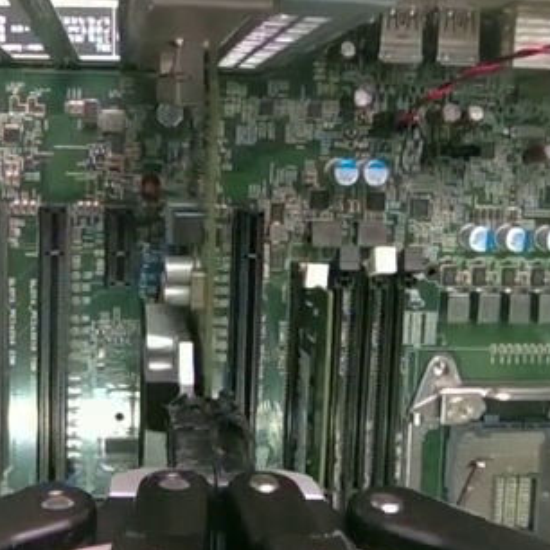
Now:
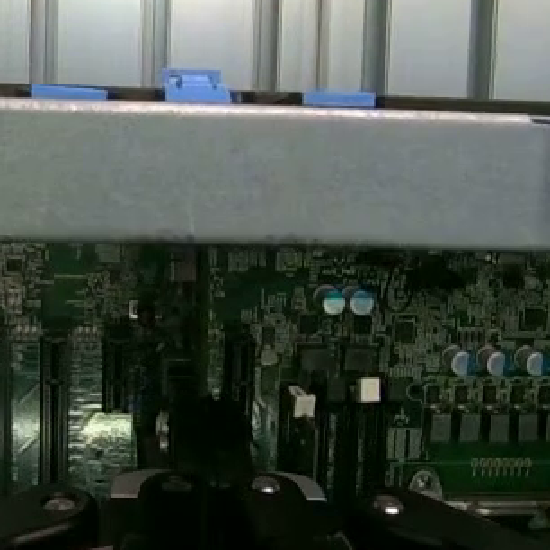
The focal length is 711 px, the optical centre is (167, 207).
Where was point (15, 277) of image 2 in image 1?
[12, 148]
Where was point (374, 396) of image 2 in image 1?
[390, 267]
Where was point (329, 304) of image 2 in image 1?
[342, 175]
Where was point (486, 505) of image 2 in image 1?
[506, 391]
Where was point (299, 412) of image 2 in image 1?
[311, 283]
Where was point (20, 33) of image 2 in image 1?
out of view
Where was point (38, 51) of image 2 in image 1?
out of view
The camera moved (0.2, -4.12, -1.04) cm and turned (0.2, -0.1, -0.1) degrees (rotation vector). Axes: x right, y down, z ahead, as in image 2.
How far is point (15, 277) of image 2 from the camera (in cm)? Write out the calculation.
Match in image 1: (12, 148)
Lens distortion: small
Corrected for the turn = (12, 148) rotated by (-0.2, 0.1, 0.1) degrees = (13, 150)
Disparity in y = 150 - 277 = -127 px
Pixels from centre = 150 - 207 = -57 px
Depth = (focal length * move down - pixels from centre * move ahead) / disparity = (711 * (-4.12) - (-57) * (-1.04)) / (-127) = (-2929.32 - 59.28) / (-127) = -2988.6 / (-127) = 23.5 cm
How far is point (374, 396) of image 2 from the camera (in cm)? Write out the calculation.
Match in image 1: (390, 267)
Lens distortion: small
Corrected for the turn = (390, 267) rotated by (-0.2, 0.1, 0.1) degrees = (391, 270)
Disparity in y = 270 - 396 = -126 px
Pixels from centre = 270 - 207 = 63 px
Depth = (focal length * move down - pixels from centre * move ahead) / disparity = (711 * (-4.12) - 63 * (-1.04)) / (-126) = (-2929.32 - (-65.52)) / (-126) = -2863.8 / (-126) = 22.7 cm
